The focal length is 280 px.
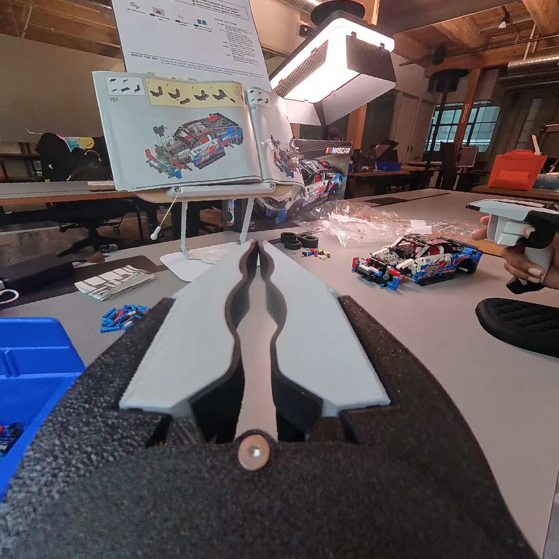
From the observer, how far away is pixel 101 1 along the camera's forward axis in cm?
277.5

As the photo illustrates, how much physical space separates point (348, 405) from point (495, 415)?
1.021ft

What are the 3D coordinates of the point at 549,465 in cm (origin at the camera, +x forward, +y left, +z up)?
(24.3, -21.8, -15.1)

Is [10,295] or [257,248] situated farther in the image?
[10,295]

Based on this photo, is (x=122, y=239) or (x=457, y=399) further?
(x=122, y=239)

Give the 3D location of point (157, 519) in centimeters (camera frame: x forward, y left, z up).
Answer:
(4.4, 1.9, -3.7)

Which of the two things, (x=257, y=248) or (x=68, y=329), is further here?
(x=68, y=329)

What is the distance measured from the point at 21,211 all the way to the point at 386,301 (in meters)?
1.897

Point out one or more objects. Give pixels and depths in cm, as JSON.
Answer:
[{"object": "folded leaflet", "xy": [113, 280], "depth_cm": 48.0}, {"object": "part-built toy race car", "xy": [416, 261], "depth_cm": 54.6}, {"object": "grey table", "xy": [438, 336], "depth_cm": 40.2}, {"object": "white book stand", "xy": [185, 261], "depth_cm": 59.9}, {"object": "open instruction booklet", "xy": [181, 134], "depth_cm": 46.3}]

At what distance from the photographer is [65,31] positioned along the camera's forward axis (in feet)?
9.065

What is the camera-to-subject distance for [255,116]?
551 millimetres

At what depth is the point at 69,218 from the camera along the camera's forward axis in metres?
1.619

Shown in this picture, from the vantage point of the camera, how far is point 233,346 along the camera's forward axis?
0.078 m

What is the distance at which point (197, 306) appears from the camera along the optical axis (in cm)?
9.2

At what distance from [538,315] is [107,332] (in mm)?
611

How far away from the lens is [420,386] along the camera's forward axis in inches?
2.79

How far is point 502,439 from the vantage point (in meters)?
0.263

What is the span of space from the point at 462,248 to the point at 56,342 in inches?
26.72
